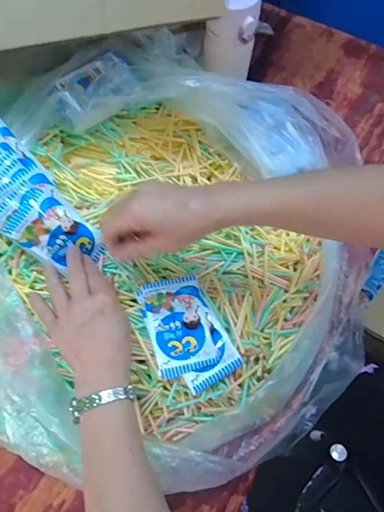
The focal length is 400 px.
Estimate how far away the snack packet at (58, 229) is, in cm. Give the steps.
Edge pixels: (18, 201), (99, 260)
Actual size ~ 11.6 cm
Size in pixels = sqrt((99 - 18)**2 + (260 - 201)**2) = 100 px
Depth = focal length * actual size / size in pixels = 400 * 11.6 / 100 = 46.4 cm
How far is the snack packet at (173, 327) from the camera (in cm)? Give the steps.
Edge pixels: (164, 280), (191, 371)
Actual size ~ 11.0 cm
Size in pixels = sqrt((191 - 164)**2 + (371 - 280)**2) = 95 px
Depth = focal length * actual size / size in pixels = 400 * 11.0 / 95 = 46.3 cm
